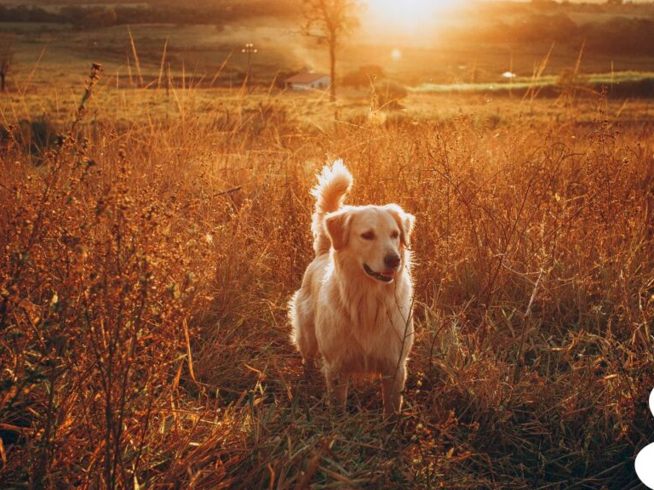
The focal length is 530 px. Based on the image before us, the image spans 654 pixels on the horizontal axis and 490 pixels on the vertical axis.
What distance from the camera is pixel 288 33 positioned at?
41.3 m

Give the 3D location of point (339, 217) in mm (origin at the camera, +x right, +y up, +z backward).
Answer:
(72, 156, -2994)

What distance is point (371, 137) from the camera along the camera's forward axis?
4850 mm

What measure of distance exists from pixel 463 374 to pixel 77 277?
189 centimetres

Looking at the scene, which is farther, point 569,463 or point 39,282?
point 569,463

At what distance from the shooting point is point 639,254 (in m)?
3.95

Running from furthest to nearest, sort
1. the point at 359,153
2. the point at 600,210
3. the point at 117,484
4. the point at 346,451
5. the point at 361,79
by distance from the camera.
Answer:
the point at 361,79 → the point at 359,153 → the point at 600,210 → the point at 346,451 → the point at 117,484

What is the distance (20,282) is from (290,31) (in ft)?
130

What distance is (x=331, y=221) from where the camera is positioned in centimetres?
299

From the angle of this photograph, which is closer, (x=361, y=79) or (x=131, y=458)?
(x=131, y=458)

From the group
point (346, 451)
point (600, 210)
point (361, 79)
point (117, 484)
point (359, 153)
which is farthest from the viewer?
point (361, 79)

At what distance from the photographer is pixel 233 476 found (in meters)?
2.14

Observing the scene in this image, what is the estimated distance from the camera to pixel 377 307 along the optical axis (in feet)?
9.30

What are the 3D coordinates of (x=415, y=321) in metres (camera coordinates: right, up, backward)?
(0.60, -0.52, -3.59)

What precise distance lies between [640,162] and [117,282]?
5.25 metres

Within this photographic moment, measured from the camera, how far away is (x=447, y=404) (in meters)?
2.76

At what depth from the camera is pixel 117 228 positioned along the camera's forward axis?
5.17 ft

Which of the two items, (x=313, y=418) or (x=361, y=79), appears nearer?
(x=313, y=418)

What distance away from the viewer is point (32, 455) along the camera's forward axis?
2.05 m

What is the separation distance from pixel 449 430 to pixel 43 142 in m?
10.4

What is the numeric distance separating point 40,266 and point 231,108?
5.00 m

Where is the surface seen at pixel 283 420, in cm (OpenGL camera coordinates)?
(-20, -85, -258)

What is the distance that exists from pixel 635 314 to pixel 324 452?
87.6 inches
